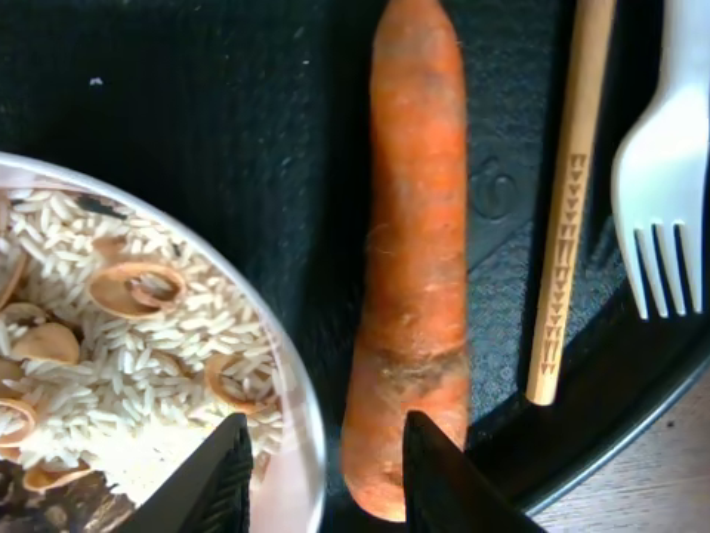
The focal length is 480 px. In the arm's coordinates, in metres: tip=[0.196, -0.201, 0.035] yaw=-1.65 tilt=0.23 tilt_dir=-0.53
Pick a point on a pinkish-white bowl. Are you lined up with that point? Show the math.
Pinkish-white bowl: at (301, 443)
Going straight down, the gripper lands at: (323, 421)
Error right in the image ≈ -0.005 m
Error up in the image ≈ -0.005 m
Image right, in the arm's axes = (cos(yaw), sin(yaw)) = (cos(-1.65), sin(-1.65)) = (-0.079, -0.997)
Image up, in the arm's axes = (-sin(yaw), cos(yaw)) = (0.997, -0.079)
Move = error right · image right + error up · image up = -0.005 · (-0.079, -0.997) + (-0.005) · (0.997, -0.079) = (-0.005, 0.005) m
Target = tip + move = (0.196, -0.201) + (-0.005, 0.005) = (0.191, -0.196) m
Length of the move = √((-0.005)² + 0.005²) = 0.007 m
Lined up (within 0.02 m)? 0.007 < 0.02, so yes
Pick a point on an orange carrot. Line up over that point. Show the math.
Orange carrot: at (411, 252)
Going straight down, the gripper lands at: (323, 421)
Error right in the image ≈ 0.020 m
Error up in the image ≈ 0.034 m
Image right, in the arm's axes = (cos(yaw), sin(yaw)) = (cos(-1.65), sin(-1.65)) = (-0.079, -0.997)
Image up, in the arm's axes = (-sin(yaw), cos(yaw)) = (0.997, -0.079)
Move = error right · image right + error up · image up = 0.020 · (-0.079, -0.997) + 0.034 · (0.997, -0.079) = (0.032, -0.023) m
Target = tip + move = (0.196, -0.201) + (0.032, -0.023) = (0.228, -0.224) m
Length of the move = √(0.032² + (-0.023)²) = 0.039 m
Already lined up (within 0.02 m)? 0.039 ≥ 0.02, so no
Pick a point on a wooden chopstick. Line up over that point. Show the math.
Wooden chopstick: at (570, 208)
Going straight down, the gripper lands at: (323, 421)
Error right in the image ≈ 0.066 m
Error up in the image ≈ 0.041 m
Image right, in the arm's axes = (cos(yaw), sin(yaw)) = (cos(-1.65), sin(-1.65)) = (-0.079, -0.997)
Image up, in the arm's axes = (-sin(yaw), cos(yaw)) = (0.997, -0.079)
Move = error right · image right + error up · image up = 0.066 · (-0.079, -0.997) + 0.041 · (0.997, -0.079) = (0.036, -0.069) m
Target = tip + move = (0.196, -0.201) + (0.036, -0.069) = (0.232, -0.270) m
Length of the move = √(0.036² + (-0.069)²) = 0.078 m
Already lined up (within 0.02 m)? 0.078 ≥ 0.02, so no
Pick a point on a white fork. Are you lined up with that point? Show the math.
White fork: at (666, 165)
Going straight down, the gripper lands at: (323, 421)
Error right in the image ≈ 0.090 m
Error up in the image ≈ 0.053 m
Image right, in the arm's axes = (cos(yaw), sin(yaw)) = (cos(-1.65), sin(-1.65)) = (-0.079, -0.997)
Image up, in the arm's axes = (-sin(yaw), cos(yaw)) = (0.997, -0.079)
Move = error right · image right + error up · image up = 0.090 · (-0.079, -0.997) + 0.053 · (0.997, -0.079) = (0.046, -0.094) m
Target = tip + move = (0.196, -0.201) + (0.046, -0.094) = (0.242, -0.295) m
Length of the move = √(0.046² + (-0.094)²) = 0.105 m
Lined up (within 0.02 m)? 0.105 ≥ 0.02, so no
